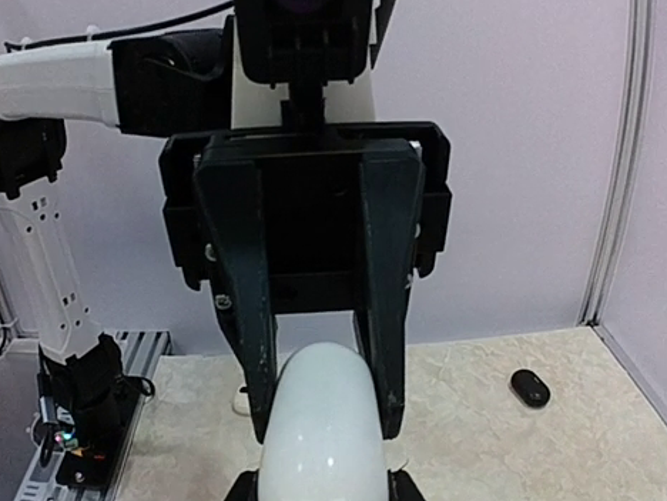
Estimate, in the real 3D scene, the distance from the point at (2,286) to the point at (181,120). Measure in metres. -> 0.659 m.
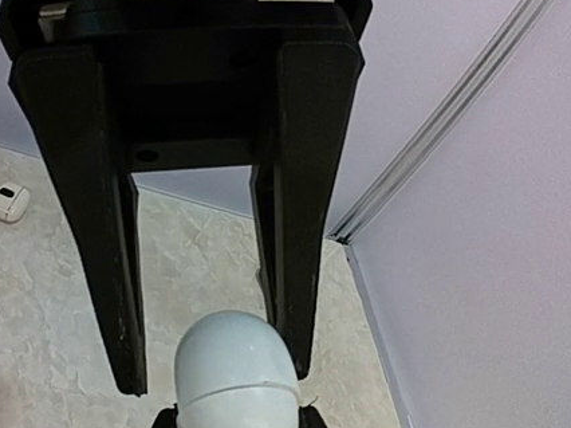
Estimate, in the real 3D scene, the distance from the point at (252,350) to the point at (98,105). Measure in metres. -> 0.060 m.
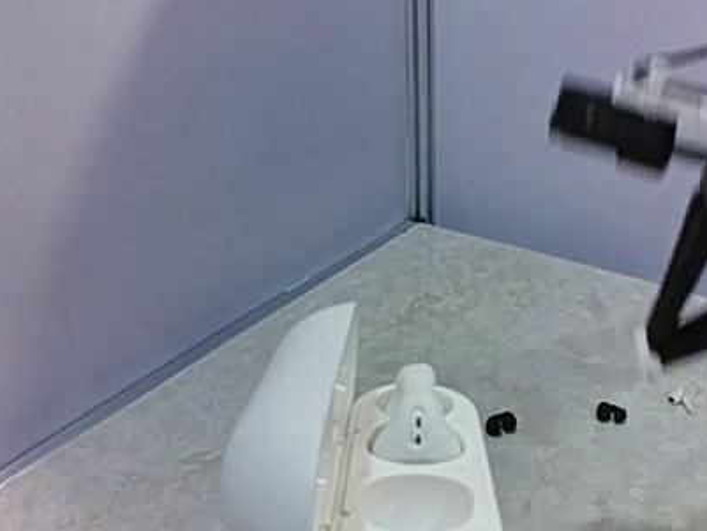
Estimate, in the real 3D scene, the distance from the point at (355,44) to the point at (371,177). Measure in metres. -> 0.191 m.
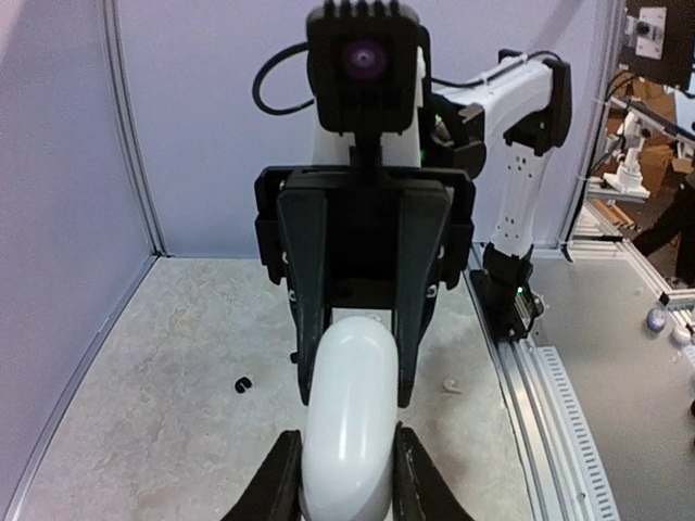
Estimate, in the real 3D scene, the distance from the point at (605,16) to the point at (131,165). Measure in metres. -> 1.088 m.
